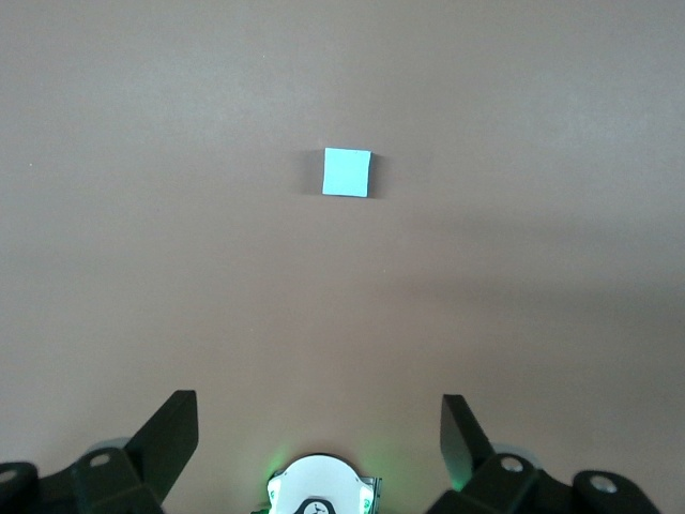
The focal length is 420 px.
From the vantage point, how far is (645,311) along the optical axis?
0.63 m

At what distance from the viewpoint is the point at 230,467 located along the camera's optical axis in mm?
726

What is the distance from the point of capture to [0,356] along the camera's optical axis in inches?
27.07

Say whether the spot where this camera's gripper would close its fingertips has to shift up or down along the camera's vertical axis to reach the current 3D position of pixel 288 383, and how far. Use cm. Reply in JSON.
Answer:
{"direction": "down", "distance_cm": 13.9}

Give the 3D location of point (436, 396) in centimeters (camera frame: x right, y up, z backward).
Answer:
(14.7, -22.1, -67.6)

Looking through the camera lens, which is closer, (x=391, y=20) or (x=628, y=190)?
(x=391, y=20)

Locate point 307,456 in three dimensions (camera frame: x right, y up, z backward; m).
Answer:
(-0.066, -0.337, -0.714)

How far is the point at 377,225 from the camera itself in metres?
0.61

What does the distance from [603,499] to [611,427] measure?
0.73 m

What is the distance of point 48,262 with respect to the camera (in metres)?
0.65

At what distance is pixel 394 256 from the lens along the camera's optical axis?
623mm

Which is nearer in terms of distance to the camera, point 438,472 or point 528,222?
point 528,222

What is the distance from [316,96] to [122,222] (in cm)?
34.6

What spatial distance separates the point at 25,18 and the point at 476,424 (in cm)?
74.8

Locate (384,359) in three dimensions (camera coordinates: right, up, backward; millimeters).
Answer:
(62, -156, -664)

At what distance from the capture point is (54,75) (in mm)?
578

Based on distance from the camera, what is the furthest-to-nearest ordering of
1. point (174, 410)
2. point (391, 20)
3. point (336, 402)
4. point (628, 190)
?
point (336, 402) > point (628, 190) > point (391, 20) > point (174, 410)

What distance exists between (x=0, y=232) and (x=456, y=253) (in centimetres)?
70.0

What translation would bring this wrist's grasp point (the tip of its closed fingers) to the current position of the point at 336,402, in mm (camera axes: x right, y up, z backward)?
(-5, -170, -522)

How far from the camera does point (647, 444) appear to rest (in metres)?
0.68

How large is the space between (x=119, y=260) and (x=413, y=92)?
0.51 m

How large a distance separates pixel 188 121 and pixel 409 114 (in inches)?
12.26

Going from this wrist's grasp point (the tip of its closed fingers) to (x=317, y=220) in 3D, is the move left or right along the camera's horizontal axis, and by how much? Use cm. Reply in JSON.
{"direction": "left", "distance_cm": 3.2}

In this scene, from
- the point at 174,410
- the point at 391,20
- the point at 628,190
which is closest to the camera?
the point at 174,410

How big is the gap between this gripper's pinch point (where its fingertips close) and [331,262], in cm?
46.9

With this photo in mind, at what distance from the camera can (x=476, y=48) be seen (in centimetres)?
55.0

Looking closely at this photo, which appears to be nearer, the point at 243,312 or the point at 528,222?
the point at 528,222
